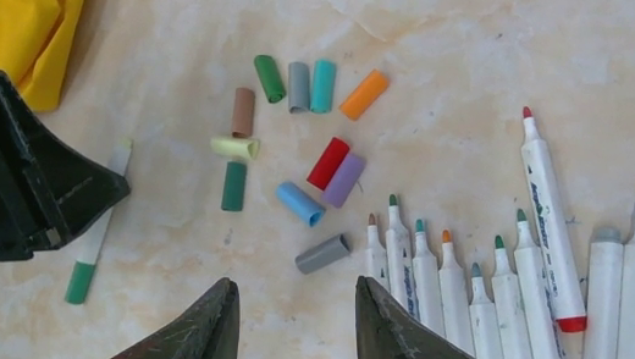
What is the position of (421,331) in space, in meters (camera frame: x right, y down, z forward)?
(0.021, 0.030, 0.102)

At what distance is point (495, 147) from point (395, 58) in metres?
0.08

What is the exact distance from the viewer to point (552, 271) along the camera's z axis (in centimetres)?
24.3

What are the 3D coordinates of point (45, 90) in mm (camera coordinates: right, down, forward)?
(-210, -68, 410)

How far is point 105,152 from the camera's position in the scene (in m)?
0.39

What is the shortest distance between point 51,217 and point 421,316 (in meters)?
0.20

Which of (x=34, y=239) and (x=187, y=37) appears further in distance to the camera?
(x=187, y=37)

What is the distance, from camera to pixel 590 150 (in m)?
0.26

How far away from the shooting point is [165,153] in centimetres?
36.8

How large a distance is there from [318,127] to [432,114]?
0.227 feet

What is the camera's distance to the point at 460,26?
0.30 meters

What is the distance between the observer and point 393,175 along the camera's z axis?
0.973 feet

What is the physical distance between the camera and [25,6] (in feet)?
1.28

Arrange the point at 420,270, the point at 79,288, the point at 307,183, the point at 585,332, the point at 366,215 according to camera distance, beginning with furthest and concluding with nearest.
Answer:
the point at 79,288, the point at 307,183, the point at 366,215, the point at 420,270, the point at 585,332

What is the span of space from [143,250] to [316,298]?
0.440 ft

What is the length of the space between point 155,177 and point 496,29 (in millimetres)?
236

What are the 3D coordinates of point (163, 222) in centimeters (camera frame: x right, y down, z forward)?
(-10.5, 3.0, 35.5)

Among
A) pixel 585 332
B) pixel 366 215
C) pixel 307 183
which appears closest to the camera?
pixel 585 332

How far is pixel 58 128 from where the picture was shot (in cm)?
42.0

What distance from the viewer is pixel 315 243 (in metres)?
0.31

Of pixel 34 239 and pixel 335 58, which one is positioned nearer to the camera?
pixel 34 239

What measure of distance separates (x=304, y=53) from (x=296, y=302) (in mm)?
155

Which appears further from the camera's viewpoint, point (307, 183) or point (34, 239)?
point (307, 183)
